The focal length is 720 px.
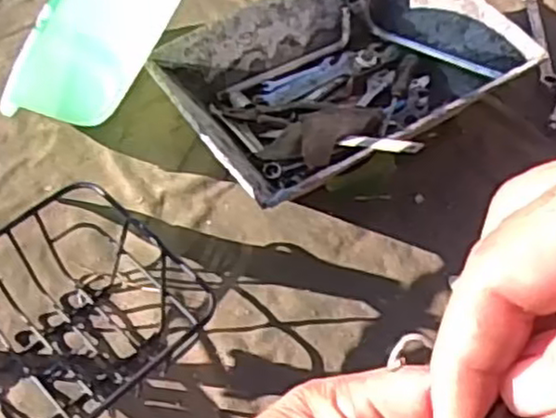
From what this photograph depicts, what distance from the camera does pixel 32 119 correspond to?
1.008 m

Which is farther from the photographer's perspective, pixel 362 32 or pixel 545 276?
pixel 362 32

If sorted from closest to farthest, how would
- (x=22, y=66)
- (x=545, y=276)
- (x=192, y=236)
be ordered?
(x=545, y=276) < (x=22, y=66) < (x=192, y=236)

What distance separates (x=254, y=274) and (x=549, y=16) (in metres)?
0.650

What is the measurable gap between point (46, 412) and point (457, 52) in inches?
29.45

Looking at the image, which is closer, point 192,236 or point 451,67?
point 192,236

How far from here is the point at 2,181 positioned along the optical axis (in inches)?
37.85

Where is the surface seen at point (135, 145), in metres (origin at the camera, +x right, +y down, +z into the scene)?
(-0.200, -0.089, 1.013)

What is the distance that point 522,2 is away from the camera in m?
1.207

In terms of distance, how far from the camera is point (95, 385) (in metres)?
0.823

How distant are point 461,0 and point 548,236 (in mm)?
984

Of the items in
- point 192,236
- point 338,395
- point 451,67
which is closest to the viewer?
point 338,395

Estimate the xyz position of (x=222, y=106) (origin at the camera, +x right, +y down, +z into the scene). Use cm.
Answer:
(-8.0, -14.5, 103.2)

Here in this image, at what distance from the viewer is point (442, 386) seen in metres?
0.172

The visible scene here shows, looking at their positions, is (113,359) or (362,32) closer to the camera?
(113,359)

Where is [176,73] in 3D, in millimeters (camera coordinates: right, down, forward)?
(-138, -183, 984)

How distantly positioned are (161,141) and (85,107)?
0.477ft

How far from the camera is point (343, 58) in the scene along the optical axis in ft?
3.576

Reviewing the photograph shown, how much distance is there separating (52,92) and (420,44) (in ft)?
1.805

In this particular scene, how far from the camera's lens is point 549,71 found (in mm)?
1109

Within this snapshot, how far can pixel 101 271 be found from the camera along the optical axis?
900 mm

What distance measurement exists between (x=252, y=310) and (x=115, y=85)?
0.322 m

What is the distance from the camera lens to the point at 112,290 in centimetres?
88.7
